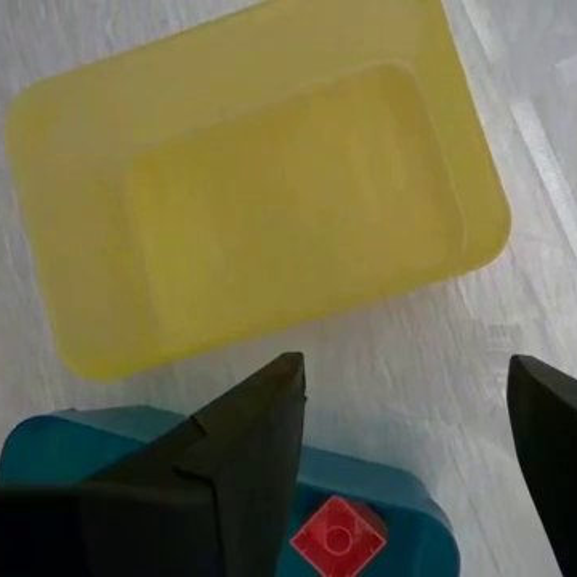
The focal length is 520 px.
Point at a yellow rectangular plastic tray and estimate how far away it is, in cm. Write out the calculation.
Pixel: (92, 255)
Opposite edges: (30, 238), (473, 104)
Apparent size = √((473 − 30)² + (238 − 104)²) = 463 px
Actual size ≈ 24.4 cm
Distance from the camera = focal length × actual size / apparent size = 520 × 24.4 / 463 = 27.4 cm
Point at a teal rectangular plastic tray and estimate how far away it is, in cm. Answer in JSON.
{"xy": [61, 446], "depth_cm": 22.2}
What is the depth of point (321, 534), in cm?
22.8
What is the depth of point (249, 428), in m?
0.071
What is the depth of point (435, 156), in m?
0.263
